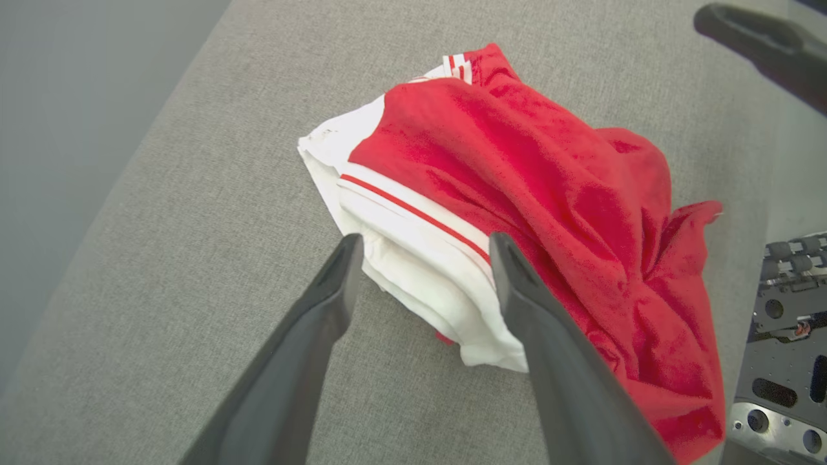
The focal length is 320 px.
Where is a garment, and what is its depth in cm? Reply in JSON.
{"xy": [548, 168], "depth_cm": 14.7}
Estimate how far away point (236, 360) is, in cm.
19.5
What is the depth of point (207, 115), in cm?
25.3
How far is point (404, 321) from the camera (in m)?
0.194
